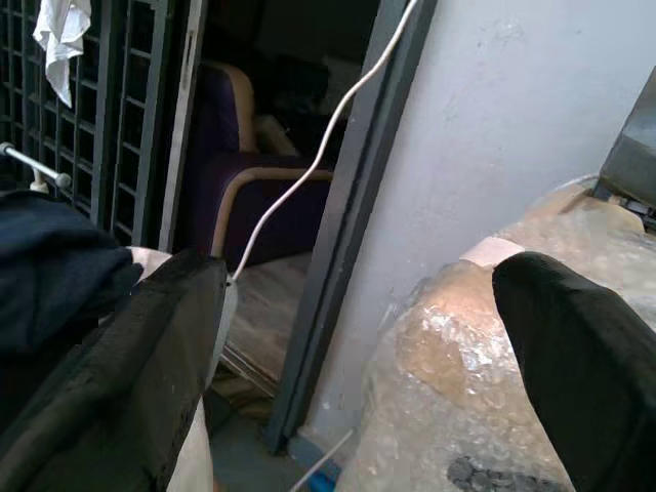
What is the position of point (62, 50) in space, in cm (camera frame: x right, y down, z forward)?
(-73.4, -52.6, 116.2)

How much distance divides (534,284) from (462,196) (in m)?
0.68

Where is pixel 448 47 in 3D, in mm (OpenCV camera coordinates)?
(204, -322, 697)

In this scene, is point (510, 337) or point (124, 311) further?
point (510, 337)

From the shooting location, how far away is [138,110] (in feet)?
3.95

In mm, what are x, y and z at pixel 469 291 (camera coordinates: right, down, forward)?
(72, 26, 208)

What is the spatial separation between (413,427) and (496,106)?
60.0 centimetres

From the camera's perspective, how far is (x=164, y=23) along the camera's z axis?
105.0cm

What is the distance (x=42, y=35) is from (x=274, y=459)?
1.29m

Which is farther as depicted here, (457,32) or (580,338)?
(457,32)

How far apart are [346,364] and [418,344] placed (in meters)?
0.74

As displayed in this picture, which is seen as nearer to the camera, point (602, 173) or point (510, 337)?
point (510, 337)

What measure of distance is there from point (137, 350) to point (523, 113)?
716mm

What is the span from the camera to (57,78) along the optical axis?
4.107 ft

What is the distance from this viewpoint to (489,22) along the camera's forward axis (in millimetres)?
657

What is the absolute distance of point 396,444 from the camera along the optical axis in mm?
226

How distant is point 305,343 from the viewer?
3.029ft

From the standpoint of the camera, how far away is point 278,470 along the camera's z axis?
1.00m

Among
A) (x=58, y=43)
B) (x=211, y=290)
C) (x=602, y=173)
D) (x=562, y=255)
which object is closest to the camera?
(x=211, y=290)

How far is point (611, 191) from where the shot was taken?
47.9 centimetres

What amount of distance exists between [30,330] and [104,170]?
1.10 meters

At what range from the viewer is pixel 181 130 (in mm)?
1234

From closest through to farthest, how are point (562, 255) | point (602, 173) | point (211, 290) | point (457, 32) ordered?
point (211, 290) < point (562, 255) < point (602, 173) < point (457, 32)
